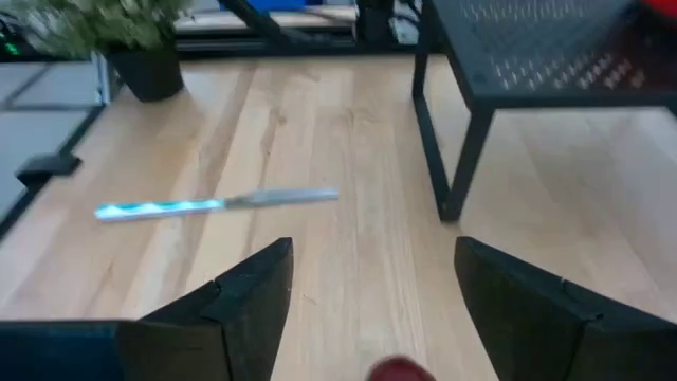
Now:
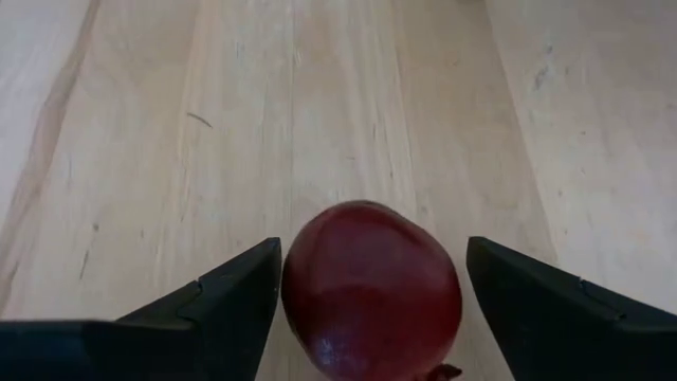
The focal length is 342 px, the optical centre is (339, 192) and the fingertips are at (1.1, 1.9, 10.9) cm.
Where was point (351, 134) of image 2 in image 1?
[390, 312]
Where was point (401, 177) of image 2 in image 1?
[418, 339]
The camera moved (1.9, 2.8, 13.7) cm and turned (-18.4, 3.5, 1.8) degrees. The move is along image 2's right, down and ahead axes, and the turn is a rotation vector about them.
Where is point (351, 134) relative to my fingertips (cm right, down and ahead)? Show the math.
In image 1: (390, 312)
Lens distortion: small
Without the rotation = (390, 312) rotated by (18.4, -3.5, -1.8) degrees = (368, 196)
Disparity in y = 196 - 134 = 62 px
Pixels from centre = 196 - 192 = 4 px
Depth = (focal length * move down - pixels from centre * move ahead) / disparity = (342 * 2.8 - 4 * 13.7) / 62 = (957.6 - 54.8) / 62 = 902.8 / 62 = 14.6 cm
Right of the camera = (x - centre x) * depth / focal length = (351 - 339) * 14.6 / 342 = 0.5 cm
Down from the camera = (y - centre y) * depth / focal length = (134 - 192) * 14.6 / 342 = -2.5 cm
Offset = (right, down, depth) - fingertips = (0.5, -2.5, 14.6) - (1.1, 1.9, 10.9) = (-0.6, -4.4, 3.7) cm
Would closing now pinch that exact spot? no
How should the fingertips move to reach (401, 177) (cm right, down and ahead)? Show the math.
In image 1: (418, 339)
Lens distortion: too large to triangulate
Depth ≈ 13.3 cm
Right of the camera = (x - centre x) * depth / focal length = (401 - 339) * 13.3 / 342 = 2.4 cm
Down from the camera = (y - centre y) * depth / focal length = (177 - 192) * 13.3 / 342 = -0.6 cm
Offset = (right, down, depth) - fingertips = (2.4, -0.6, 13.3) - (1.1, 1.9, 10.9) = (1.3, -2.5, 2.4) cm
Would closing now pinch that exact spot? no
